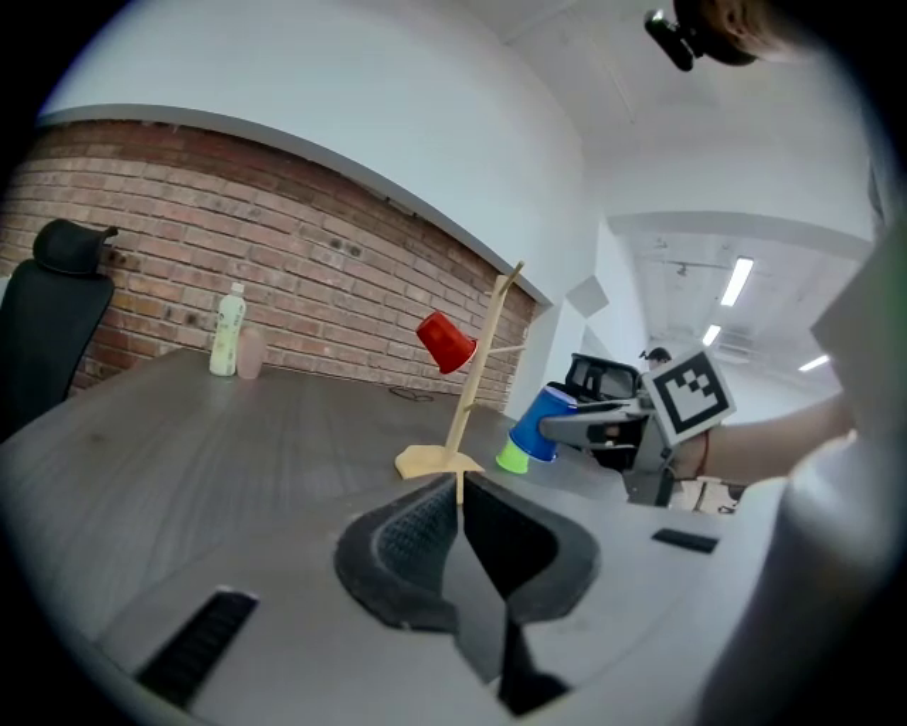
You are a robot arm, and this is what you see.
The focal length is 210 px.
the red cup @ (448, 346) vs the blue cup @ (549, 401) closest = blue cup
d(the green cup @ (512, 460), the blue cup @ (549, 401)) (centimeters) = 24.1
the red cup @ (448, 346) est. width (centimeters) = 5.3
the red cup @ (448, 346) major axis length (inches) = 3.3
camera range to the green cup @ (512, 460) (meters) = 0.418
